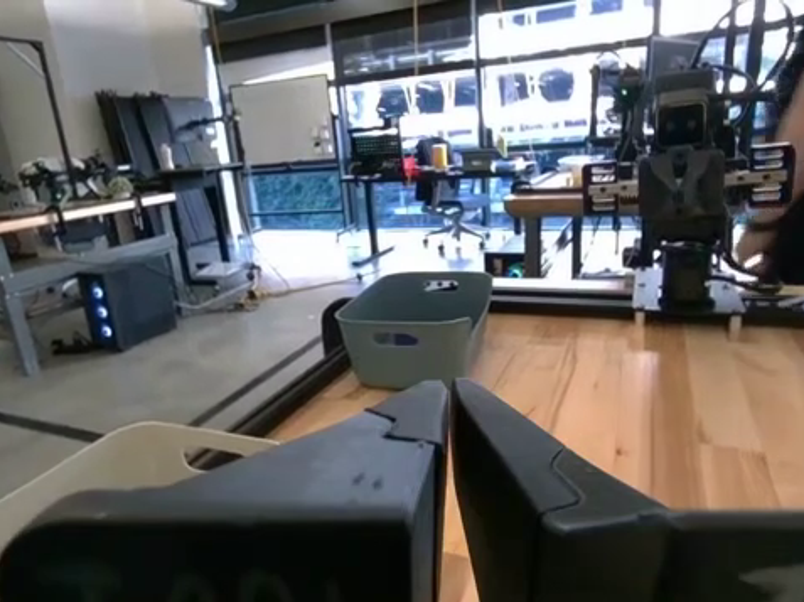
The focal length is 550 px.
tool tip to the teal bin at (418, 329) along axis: 0.387 m
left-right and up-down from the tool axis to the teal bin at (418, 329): right: 0.013 m; down: 0.140 m
